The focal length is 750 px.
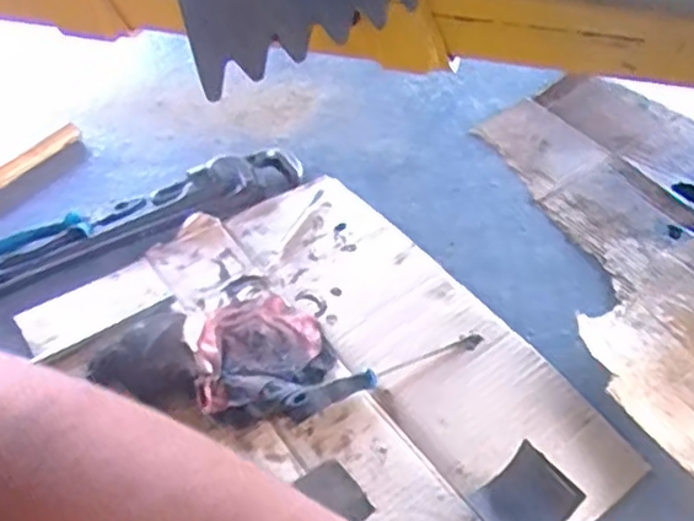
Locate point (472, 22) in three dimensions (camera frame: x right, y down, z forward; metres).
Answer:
(0.096, -0.182, 0.577)

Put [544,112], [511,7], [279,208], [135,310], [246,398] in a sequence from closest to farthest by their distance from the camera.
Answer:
[511,7] < [246,398] < [135,310] < [279,208] < [544,112]

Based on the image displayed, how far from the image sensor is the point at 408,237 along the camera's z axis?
94.5 cm

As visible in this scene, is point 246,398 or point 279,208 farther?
point 279,208

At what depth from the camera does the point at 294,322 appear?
0.85 metres

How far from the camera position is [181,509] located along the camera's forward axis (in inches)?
8.28

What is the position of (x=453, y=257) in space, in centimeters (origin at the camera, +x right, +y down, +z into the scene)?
(13.6, -0.4, 96.0)

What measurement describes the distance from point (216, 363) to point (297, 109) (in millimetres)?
504

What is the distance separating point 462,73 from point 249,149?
1.176ft

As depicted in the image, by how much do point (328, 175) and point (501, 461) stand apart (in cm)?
49.1

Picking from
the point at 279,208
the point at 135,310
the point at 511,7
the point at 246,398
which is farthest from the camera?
the point at 279,208

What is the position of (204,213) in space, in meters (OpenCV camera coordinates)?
(-0.185, -0.061, 0.981)

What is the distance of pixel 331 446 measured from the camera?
0.75 metres

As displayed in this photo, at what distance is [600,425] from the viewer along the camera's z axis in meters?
0.75

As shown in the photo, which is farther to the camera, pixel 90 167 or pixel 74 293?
pixel 90 167

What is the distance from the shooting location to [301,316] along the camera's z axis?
86.4 cm

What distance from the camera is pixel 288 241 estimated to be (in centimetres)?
95.8

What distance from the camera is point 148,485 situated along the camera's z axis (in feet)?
0.70

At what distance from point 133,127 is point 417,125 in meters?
0.45

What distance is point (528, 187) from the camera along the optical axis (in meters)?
1.03

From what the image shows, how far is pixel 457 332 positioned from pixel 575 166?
0.39m

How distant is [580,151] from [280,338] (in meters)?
0.55
